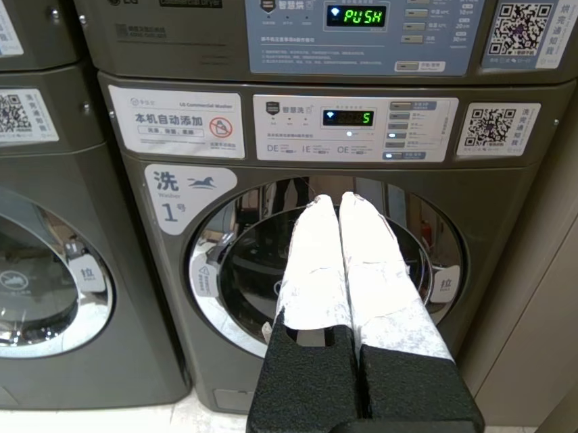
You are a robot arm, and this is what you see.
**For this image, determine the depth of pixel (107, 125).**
72.1 cm

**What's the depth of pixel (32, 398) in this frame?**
119.7 cm

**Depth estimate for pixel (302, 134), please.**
63.2 cm

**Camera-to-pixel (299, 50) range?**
55.4 cm

